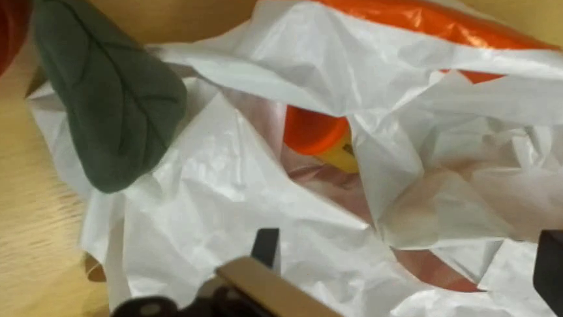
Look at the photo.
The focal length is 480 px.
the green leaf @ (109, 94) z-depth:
21 cm
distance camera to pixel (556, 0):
35 cm
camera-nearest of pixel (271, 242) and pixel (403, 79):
Pixel (271, 242)
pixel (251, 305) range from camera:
11 cm
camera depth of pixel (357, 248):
26 cm
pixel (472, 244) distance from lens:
23 cm
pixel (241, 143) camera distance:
24 cm
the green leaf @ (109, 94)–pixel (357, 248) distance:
14 cm
